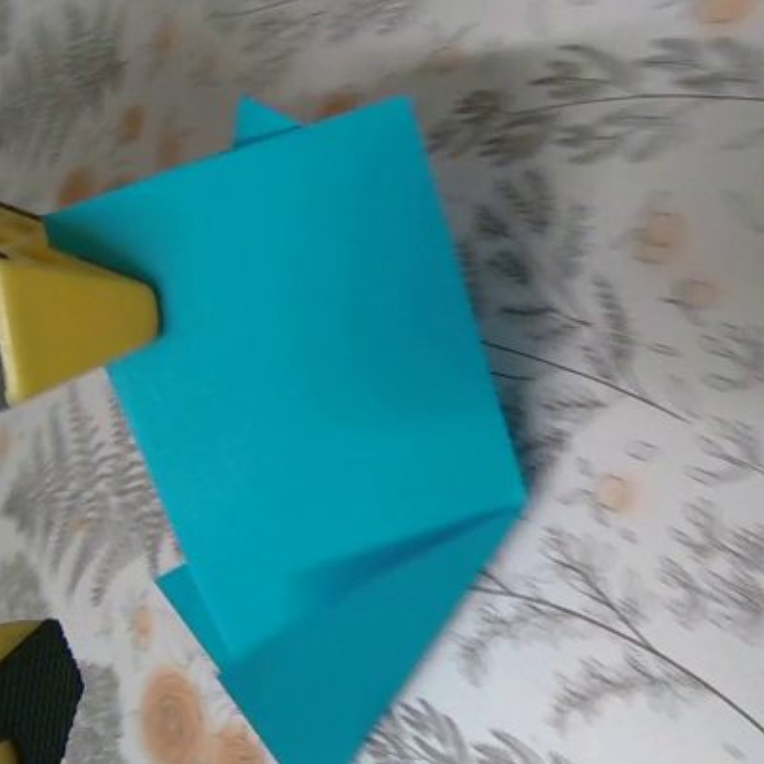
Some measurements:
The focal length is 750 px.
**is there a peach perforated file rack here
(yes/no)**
No.

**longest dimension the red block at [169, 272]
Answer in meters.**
Not in view.

